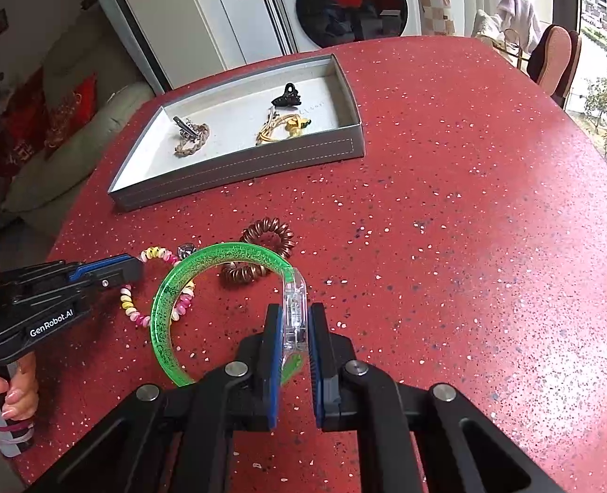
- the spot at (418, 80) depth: 13 inches.
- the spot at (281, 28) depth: 35 inches.
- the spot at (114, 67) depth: 41 inches.
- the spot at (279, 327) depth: 4 inches.
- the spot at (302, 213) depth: 9 inches.
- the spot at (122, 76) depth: 41 inches.
